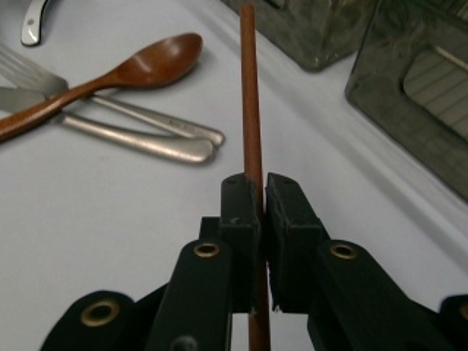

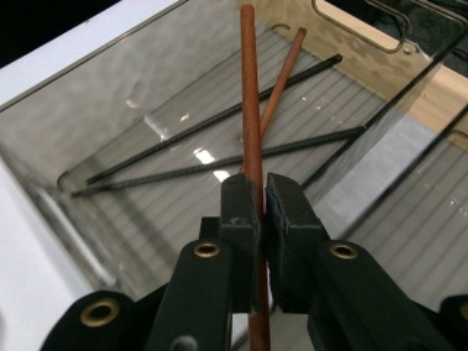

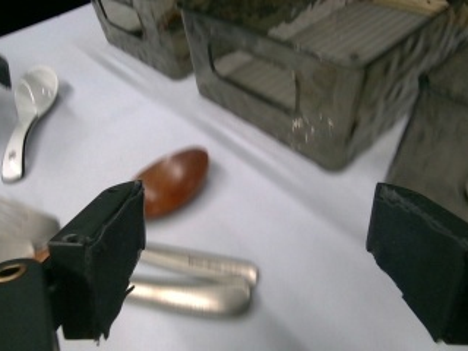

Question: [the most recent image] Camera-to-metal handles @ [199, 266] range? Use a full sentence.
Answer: The metal handles @ [199, 266] appear at a camera distance of 17.0 centimeters.

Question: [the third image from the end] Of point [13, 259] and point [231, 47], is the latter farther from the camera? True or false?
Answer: True

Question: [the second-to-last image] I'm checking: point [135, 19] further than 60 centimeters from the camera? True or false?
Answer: False

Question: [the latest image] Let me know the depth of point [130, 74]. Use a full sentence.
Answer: Point [130, 74] lies at roughly 32.4 centimeters from the camera.

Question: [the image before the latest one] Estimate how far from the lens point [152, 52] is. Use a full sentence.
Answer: Looking through the camera, point [152, 52] is about 23.0 centimeters away.

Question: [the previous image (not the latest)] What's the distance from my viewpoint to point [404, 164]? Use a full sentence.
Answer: Along the camera's viewing axis, point [404, 164] is 23.8 centimeters out.

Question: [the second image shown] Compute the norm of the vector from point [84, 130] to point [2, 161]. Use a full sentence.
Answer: The actual distance between point [84, 130] and point [2, 161] is close to 7.6 centimeters.

